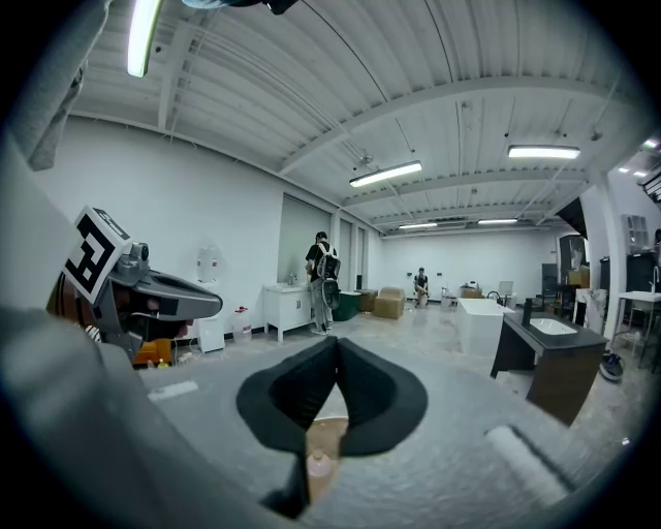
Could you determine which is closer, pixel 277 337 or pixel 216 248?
pixel 216 248

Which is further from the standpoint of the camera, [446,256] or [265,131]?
[446,256]

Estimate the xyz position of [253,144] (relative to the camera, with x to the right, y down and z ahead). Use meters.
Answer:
(-1.259, -1.745, 1.917)

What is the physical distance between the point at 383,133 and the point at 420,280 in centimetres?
440.4

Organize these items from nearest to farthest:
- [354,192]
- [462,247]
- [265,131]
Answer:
1. [265,131]
2. [354,192]
3. [462,247]

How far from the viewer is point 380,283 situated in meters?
5.828

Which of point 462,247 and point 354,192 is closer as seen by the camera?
point 354,192

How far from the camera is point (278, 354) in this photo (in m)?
1.734

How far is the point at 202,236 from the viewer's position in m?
1.703

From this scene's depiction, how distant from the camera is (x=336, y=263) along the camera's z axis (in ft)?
8.160

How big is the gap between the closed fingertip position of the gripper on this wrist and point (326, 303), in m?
2.413

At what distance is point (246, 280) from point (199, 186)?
152.5cm

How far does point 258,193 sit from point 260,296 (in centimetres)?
170.8

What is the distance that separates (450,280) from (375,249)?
2802 millimetres

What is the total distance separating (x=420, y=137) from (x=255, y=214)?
275.0 cm

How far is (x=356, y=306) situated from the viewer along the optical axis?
3.797 m

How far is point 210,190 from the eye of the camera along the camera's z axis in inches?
68.75

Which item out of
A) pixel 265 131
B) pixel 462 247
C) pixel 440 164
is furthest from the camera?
pixel 462 247

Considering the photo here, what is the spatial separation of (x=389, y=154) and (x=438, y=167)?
0.982m

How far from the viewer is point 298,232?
3175 millimetres

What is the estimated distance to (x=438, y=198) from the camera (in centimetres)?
337.9

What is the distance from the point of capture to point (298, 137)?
6.210ft

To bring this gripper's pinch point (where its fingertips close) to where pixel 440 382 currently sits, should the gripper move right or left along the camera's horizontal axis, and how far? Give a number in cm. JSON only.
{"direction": "right", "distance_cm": 107.7}

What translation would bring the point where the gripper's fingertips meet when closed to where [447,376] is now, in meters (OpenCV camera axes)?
(1.223, 1.238, 1.112)

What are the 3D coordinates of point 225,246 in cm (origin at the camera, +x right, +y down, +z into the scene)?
(-156.9, -16.0, 195.4)

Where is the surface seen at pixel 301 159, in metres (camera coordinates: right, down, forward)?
(-0.525, -1.495, 2.119)

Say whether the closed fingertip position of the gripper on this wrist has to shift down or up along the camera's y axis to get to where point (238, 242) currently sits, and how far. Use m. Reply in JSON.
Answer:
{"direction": "up", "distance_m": 0.282}
